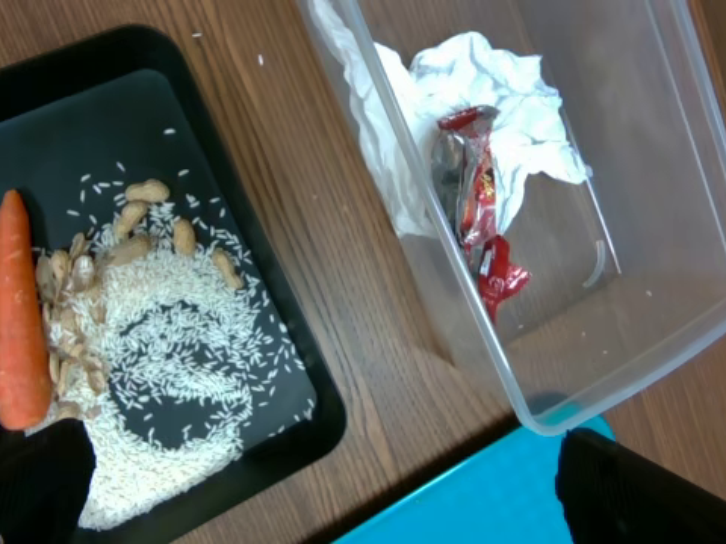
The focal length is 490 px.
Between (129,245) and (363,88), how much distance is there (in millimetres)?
172

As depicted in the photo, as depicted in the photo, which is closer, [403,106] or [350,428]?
[403,106]

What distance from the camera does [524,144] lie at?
1.145ft

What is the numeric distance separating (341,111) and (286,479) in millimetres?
256

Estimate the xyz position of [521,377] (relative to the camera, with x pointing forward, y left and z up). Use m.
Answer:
(0.388, -0.121, -0.081)

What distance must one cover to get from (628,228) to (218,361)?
0.32 metres

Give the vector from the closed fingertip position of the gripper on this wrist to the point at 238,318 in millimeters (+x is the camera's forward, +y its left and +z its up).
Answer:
(221, 74, 4)

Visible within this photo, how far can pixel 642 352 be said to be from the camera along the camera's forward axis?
31.5 cm

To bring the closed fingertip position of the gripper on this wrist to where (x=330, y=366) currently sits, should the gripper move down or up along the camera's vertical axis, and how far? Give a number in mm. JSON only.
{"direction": "down", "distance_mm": 32}

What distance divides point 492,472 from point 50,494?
0.35 meters

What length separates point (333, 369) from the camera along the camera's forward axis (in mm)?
342

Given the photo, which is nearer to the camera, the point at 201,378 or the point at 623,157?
the point at 201,378

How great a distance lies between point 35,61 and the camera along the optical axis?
241mm

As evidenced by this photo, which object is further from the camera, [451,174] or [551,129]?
[551,129]

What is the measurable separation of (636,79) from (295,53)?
22.2cm

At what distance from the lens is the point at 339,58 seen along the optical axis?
0.32 meters

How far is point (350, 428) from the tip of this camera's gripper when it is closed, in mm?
264

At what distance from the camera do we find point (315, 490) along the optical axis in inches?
13.43

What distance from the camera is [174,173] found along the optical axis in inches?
11.81

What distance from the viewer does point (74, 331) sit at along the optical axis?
27.7 cm

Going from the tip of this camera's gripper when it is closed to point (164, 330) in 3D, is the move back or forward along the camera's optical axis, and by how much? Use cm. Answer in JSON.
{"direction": "forward", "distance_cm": 20.6}

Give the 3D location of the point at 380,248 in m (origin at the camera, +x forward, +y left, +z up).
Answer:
(0.348, -0.012, 0.016)

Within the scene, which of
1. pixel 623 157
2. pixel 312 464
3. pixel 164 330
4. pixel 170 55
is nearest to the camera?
pixel 170 55

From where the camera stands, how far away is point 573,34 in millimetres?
358

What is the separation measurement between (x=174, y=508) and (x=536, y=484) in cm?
27.1

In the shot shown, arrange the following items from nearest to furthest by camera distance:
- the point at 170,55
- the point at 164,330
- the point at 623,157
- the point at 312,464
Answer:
the point at 170,55, the point at 164,330, the point at 312,464, the point at 623,157

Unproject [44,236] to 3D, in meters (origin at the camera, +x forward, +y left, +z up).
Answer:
(0.278, 0.190, 0.021)
